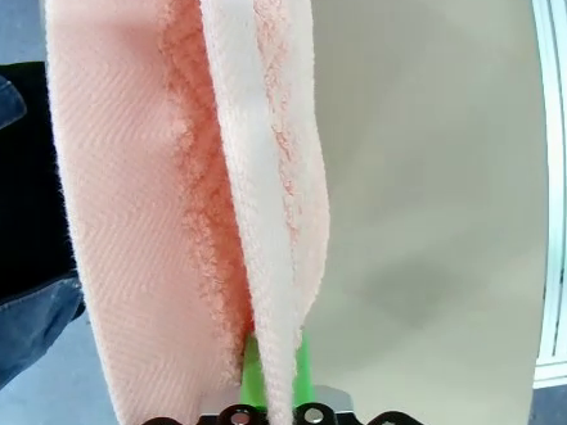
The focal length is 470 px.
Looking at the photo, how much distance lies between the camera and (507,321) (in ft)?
1.707

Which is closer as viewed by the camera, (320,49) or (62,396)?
(320,49)

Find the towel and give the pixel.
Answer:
[193, 152]

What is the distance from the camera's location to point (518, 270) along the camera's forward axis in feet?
1.656

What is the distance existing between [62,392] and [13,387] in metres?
0.322

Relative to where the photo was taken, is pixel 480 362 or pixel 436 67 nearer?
pixel 436 67

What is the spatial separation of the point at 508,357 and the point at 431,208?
226 millimetres

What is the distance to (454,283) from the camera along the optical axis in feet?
1.712

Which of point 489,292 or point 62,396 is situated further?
point 62,396

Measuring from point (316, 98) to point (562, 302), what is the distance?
509 millimetres

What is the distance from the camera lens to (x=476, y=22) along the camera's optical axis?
0.454 metres

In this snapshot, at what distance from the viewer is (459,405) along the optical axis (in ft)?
1.824

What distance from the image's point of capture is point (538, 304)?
20.03 inches

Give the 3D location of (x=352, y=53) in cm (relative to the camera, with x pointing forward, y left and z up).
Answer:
(48.6, -7.5, 17.4)

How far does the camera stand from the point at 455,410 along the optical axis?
559 mm

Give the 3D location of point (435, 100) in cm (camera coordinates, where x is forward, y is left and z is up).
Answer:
(48.1, -16.5, 12.3)

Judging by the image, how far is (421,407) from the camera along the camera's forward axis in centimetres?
56.6

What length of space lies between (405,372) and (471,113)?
0.328 metres
